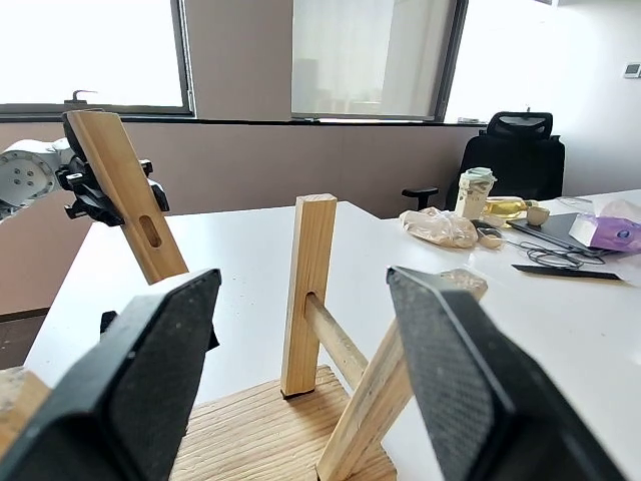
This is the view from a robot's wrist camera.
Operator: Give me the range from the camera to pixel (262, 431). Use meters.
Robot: 0.286 meters
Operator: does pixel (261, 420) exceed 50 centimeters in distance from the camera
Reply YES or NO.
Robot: NO
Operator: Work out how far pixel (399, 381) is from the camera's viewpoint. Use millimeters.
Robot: 180 millimeters
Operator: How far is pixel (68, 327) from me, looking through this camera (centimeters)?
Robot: 44.3 centimeters
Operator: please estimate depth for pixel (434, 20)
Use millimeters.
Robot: 1591 millimeters
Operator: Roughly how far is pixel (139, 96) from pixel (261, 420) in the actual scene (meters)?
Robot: 1.436 meters
